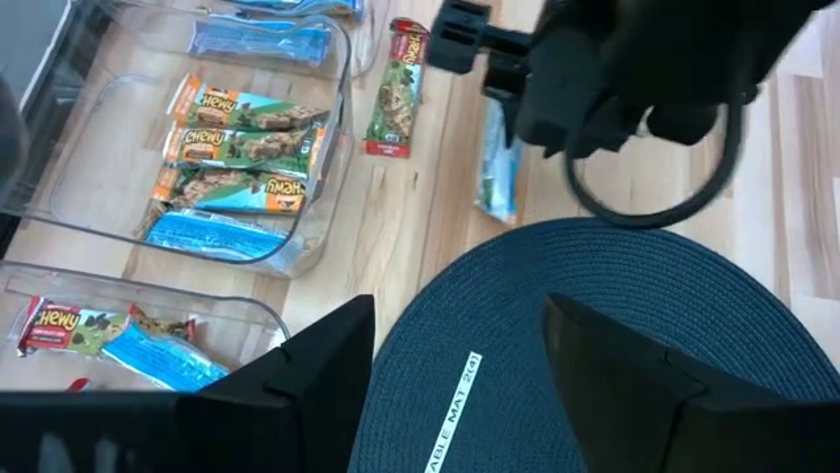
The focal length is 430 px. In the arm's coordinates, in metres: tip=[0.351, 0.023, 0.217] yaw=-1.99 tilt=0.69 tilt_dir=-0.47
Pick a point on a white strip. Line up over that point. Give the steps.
White strip: pixel (474, 361)
Going straight down, the gripper lands at: (425, 366)
Offset right in the picture ≈ 0.037 m
Offset up in the picture ≈ 0.003 m
Picture right, in the arm's axes = (cos(yaw), sin(yaw)) = (cos(-1.99), sin(-1.99)) = (-0.407, -0.913)
Picture up, in the arm's axes = (-sin(yaw), cos(yaw)) = (0.913, -0.407)
Move = offset right · picture right + offset up · picture up = 0.037 · (-0.407, -0.913) + 0.003 · (0.913, -0.407) = (-0.012, -0.035) m
Goal = tip + move = (0.351, 0.023) + (-0.012, -0.035) = (0.339, -0.012) m
Length of the move = √((-0.012)² + (-0.035)²) = 0.037 m
Already lined up (within 0.02 m)? 0.037 ≥ 0.02, so no
